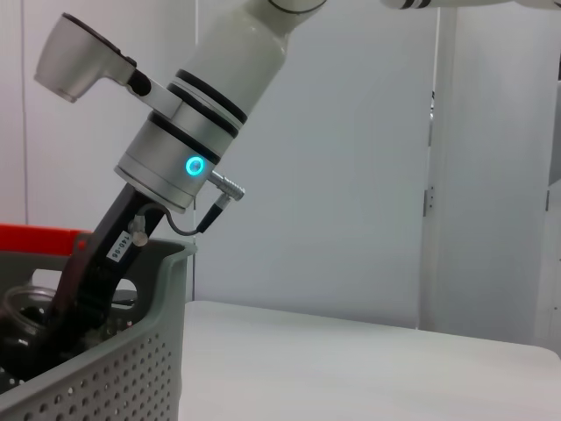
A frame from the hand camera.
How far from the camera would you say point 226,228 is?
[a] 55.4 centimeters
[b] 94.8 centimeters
b

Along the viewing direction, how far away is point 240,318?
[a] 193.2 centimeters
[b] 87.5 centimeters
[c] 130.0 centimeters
b

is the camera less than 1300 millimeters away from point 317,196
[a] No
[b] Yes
b

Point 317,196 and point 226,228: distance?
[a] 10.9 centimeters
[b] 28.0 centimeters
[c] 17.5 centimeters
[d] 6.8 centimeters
c

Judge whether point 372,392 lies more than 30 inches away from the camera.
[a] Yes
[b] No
b

